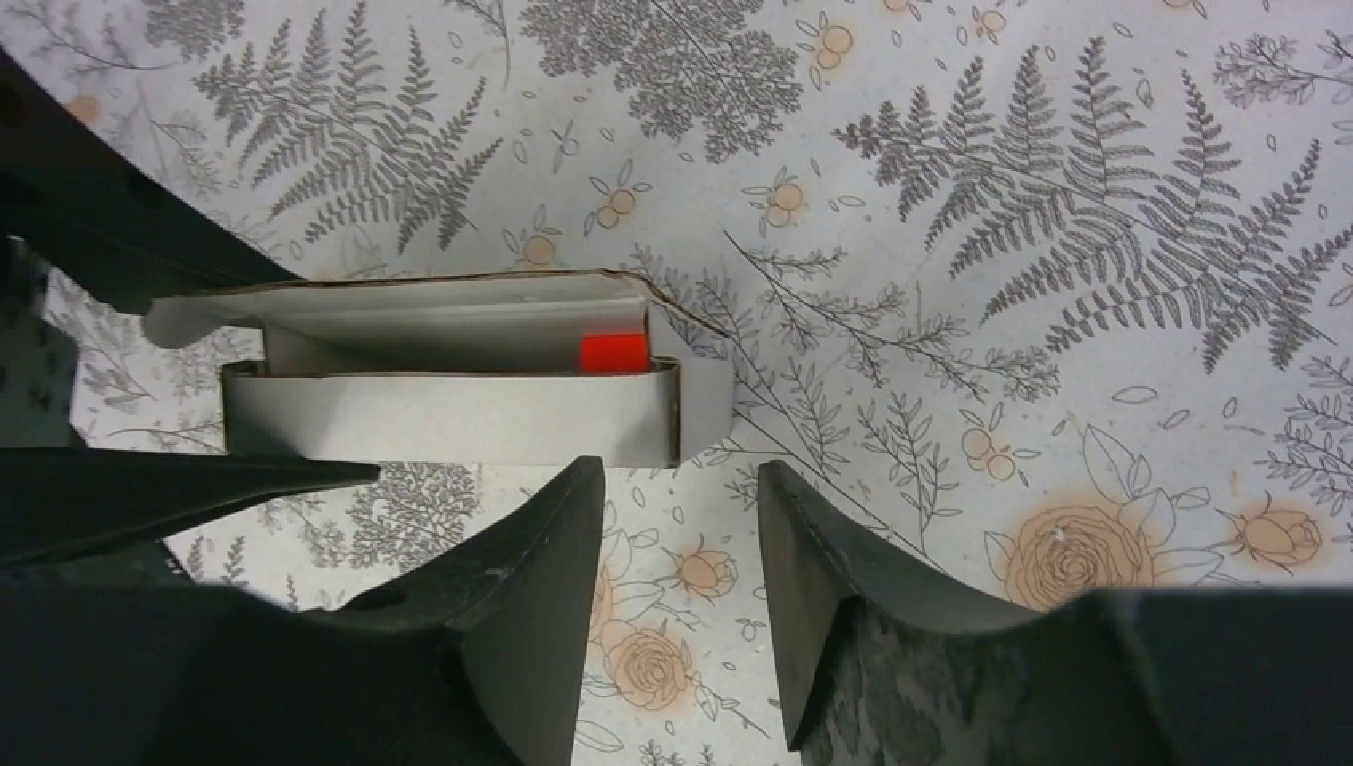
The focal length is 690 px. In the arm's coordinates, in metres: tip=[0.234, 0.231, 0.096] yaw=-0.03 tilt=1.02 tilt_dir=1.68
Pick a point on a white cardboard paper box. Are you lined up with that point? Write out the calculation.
White cardboard paper box: at (481, 402)
Going straight down, the gripper lands at: (742, 478)
Offset right in the picture ≈ -0.051 m
Offset up in the picture ≈ 0.018 m
Picture right, in the arm's axes = (cos(yaw), sin(yaw)) = (cos(-0.03), sin(-0.03)) = (1.000, -0.030)
Picture up, in the arm's axes = (-sin(yaw), cos(yaw)) = (0.030, 1.000)
Move = offset right × picture right + offset up × picture up = -0.051 × (1.000, -0.030) + 0.018 × (0.030, 1.000) = (-0.050, 0.020) m
Goal = tip + move = (0.234, 0.231) + (-0.050, 0.020) = (0.184, 0.251) m
Distance to move = √((-0.050)² + 0.020²) = 0.054 m
Lined up (within 0.02 m)? 0.054 ≥ 0.02, so no
